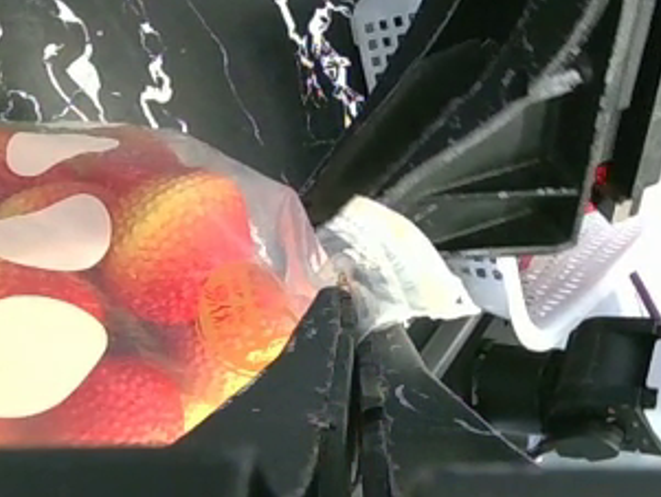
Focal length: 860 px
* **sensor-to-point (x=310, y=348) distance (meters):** 0.117
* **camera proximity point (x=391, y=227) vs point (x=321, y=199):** point (x=391, y=227)
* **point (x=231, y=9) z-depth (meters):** 0.467
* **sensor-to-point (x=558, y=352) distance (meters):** 0.597
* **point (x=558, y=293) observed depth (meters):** 0.569
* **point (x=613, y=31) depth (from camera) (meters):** 0.208
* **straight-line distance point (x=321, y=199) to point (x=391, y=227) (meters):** 0.056
